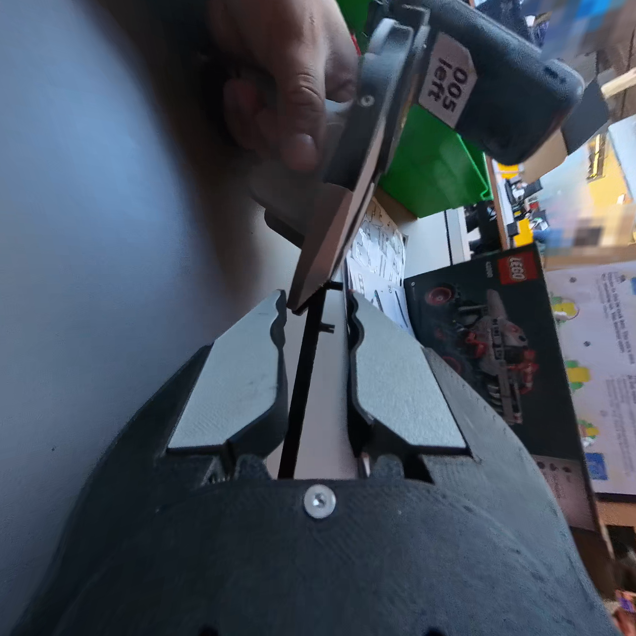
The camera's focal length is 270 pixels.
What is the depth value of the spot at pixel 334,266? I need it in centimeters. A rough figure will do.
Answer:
about 16 centimeters
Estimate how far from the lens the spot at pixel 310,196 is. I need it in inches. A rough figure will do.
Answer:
about 5 inches
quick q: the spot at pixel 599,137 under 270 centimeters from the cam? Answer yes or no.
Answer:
no
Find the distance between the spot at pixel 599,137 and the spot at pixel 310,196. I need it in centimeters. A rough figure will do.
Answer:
about 781 centimeters
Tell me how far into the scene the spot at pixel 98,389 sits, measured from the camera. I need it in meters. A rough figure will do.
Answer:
about 0.11 meters
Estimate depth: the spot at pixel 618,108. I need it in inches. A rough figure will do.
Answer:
about 192 inches
